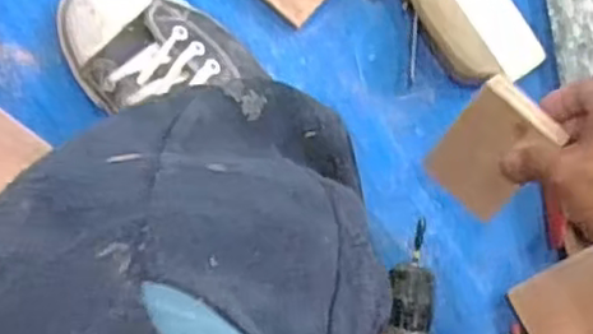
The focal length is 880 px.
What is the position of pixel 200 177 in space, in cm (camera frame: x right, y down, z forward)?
(-3.6, 0.4, 34.2)

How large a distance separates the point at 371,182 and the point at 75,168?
1.248 feet

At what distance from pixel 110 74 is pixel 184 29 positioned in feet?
0.206

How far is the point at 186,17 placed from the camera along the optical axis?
2.199 feet

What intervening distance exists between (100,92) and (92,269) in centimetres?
43.9

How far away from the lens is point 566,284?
68.3 centimetres

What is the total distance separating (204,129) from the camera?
440mm

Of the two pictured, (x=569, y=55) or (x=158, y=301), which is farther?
(x=569, y=55)

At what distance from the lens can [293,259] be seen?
0.297m

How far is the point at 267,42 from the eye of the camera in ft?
2.306

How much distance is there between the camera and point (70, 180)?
0.328 m

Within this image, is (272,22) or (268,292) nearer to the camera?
(268,292)

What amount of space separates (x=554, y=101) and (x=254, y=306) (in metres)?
0.391

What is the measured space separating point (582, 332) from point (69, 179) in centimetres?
48.5

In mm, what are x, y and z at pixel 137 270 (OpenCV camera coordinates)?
(-43, 28, 244)

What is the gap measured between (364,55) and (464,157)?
0.137 m

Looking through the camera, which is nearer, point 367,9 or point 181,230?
point 181,230

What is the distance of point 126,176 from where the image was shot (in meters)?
0.332

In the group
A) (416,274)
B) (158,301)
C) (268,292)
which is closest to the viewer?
(158,301)

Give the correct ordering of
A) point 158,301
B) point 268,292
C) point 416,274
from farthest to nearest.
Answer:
point 416,274
point 268,292
point 158,301

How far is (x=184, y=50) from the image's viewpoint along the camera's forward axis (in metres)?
0.655

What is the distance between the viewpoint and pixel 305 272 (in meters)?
0.297

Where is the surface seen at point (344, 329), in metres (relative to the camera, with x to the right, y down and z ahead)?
(0.018, 0.058, 0.319)
